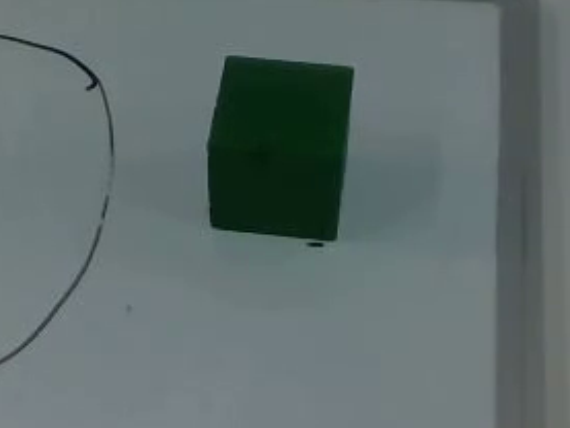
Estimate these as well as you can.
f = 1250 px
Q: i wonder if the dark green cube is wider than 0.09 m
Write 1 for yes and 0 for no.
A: 0
